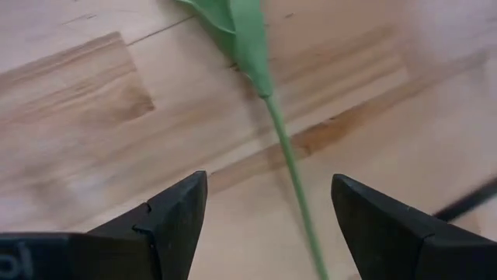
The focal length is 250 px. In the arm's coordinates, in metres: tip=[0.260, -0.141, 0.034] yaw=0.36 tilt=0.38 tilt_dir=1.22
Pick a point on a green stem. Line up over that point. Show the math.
Green stem: at (272, 104)
Spot straight below the gripper: (250, 170)
Error right in the picture: about 0.012 m
Error up in the picture: about 0.038 m
Picture right, in the arm's axes = (cos(yaw), sin(yaw)) = (cos(0.36), sin(0.36)) = (0.936, 0.352)
Picture up, in the arm's axes = (-sin(yaw), cos(yaw)) = (-0.352, 0.936)
Move = error right * picture right + error up * picture up = 0.012 * (0.936, 0.352) + 0.038 * (-0.352, 0.936) = (-0.002, 0.040) m
Target = tip + move = (0.260, -0.141) + (-0.002, 0.040) = (0.258, -0.101) m
Distance to move = sqrt((-0.002)^2 + 0.040^2) = 0.040 m
Lined up to begin with (within 0.02 m)? 0.040 >= 0.02, so no
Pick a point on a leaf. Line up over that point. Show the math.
Leaf: at (231, 18)
Spot straight below the gripper: (250, 170)
Error right in the picture: about -0.011 m
Error up in the picture: about 0.083 m
Picture right, in the arm's axes = (cos(yaw), sin(yaw)) = (cos(0.36), sin(0.36)) = (0.936, 0.352)
Picture up, in the arm's axes = (-sin(yaw), cos(yaw)) = (-0.352, 0.936)
Move = error right * picture right + error up * picture up = -0.011 * (0.936, 0.352) + 0.083 * (-0.352, 0.936) = (-0.040, 0.074) m
Target = tip + move = (0.260, -0.141) + (-0.040, 0.074) = (0.220, -0.067) m
Distance to move = sqrt((-0.040)^2 + 0.074^2) = 0.084 m
Lined up to begin with (within 0.02 m)? 0.084 >= 0.02, so no
